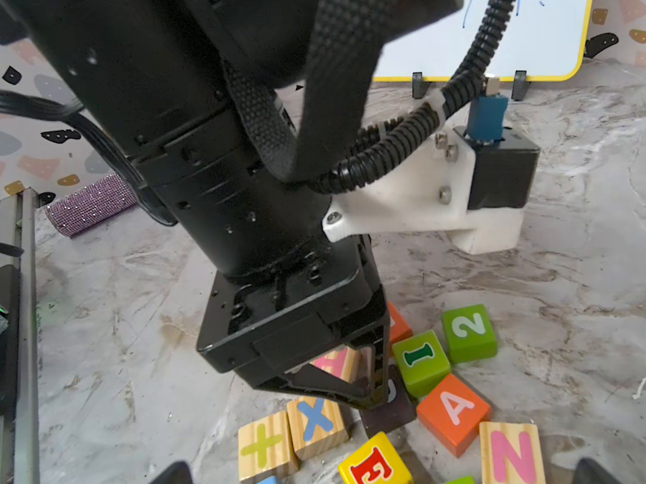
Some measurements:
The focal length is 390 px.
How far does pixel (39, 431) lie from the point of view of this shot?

300 millimetres

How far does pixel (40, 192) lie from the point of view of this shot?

650 millimetres

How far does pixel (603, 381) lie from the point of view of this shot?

200 millimetres

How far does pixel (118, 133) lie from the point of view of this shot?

130 millimetres

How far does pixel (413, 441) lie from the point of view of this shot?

212 millimetres

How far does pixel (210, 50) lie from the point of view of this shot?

124 millimetres

